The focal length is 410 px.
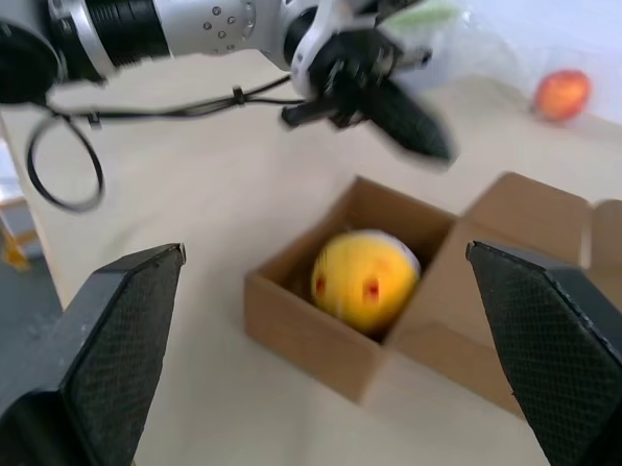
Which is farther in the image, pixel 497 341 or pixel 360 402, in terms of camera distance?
pixel 360 402

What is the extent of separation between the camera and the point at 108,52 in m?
0.26

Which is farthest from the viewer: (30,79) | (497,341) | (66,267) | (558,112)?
(558,112)

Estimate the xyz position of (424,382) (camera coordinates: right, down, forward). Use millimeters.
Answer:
(74, 98, 269)

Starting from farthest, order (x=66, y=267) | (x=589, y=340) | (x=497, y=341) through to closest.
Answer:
(x=66, y=267) → (x=497, y=341) → (x=589, y=340)

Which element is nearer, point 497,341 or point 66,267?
point 497,341

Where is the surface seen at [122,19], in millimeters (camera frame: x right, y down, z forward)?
(-116, -131, 245)

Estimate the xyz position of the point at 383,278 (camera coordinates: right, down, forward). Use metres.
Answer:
(0.044, 0.028, 0.248)

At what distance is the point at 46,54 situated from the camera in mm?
231

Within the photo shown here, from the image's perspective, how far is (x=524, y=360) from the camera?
0.255 ft

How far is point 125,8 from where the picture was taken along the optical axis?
244 mm

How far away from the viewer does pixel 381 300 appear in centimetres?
24.5

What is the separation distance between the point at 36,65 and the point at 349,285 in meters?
0.22

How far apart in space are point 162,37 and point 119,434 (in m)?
0.26

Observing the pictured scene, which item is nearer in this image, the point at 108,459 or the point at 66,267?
the point at 108,459

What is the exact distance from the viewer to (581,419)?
6.3 centimetres

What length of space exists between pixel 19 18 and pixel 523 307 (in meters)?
0.27

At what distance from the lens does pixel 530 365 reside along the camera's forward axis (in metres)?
0.08

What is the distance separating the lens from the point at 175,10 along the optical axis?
0.827 ft

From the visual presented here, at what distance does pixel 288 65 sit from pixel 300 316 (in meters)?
0.17

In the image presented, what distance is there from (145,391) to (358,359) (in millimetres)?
170

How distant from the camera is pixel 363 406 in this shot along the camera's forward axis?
257mm

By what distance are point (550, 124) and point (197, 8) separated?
599mm
